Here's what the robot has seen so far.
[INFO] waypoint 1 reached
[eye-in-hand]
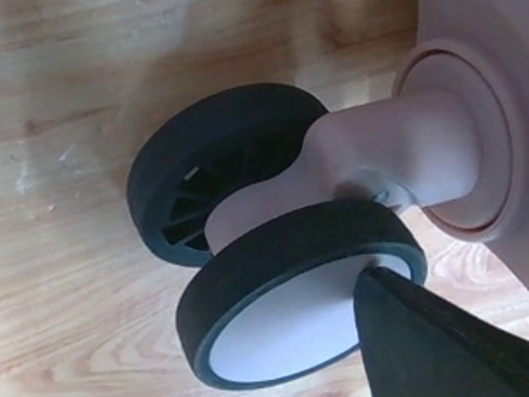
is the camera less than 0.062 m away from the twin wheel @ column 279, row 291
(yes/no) no
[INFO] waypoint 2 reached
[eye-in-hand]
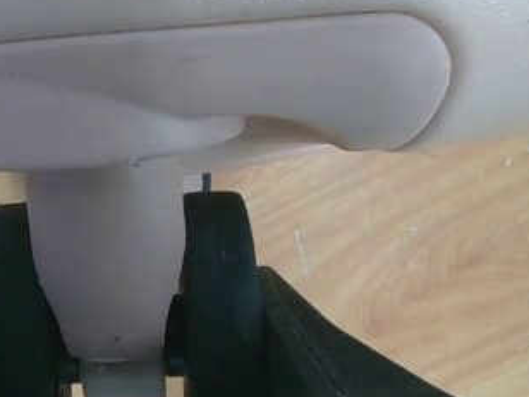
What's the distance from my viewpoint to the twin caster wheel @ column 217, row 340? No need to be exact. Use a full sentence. The estimated depth of the twin caster wheel @ column 217, row 340 from the camera is 0.11 m.
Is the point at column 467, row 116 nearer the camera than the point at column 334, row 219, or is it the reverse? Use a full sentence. Comparing how far the point at column 467, row 116 and the point at column 334, row 219 are from the camera, the nearer is the point at column 467, row 116.
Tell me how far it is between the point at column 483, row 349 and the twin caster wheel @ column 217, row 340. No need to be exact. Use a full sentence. The real-world distance between the point at column 483, row 349 and the twin caster wheel @ column 217, row 340 is approximately 0.30 m.
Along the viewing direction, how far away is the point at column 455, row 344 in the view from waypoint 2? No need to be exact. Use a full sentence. The point at column 455, row 344 in the view from waypoint 2 lies at roughly 0.38 m from the camera.
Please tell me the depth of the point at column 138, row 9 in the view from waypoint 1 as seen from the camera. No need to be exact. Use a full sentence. The point at column 138, row 9 in the view from waypoint 1 is at a depth of 0.16 m.
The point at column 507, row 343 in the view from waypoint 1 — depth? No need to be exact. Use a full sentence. The distance between the lens and the point at column 507, row 343 in the view from waypoint 1 is 0.11 m.
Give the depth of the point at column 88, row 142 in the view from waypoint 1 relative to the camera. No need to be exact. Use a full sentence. The point at column 88, row 142 in the view from waypoint 1 has a depth from the camera of 0.17 m.
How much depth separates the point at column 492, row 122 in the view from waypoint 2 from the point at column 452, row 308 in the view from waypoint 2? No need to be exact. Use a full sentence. The point at column 452, row 308 in the view from waypoint 2 is more remote from the camera than the point at column 492, row 122 in the view from waypoint 2 by 0.27 m.
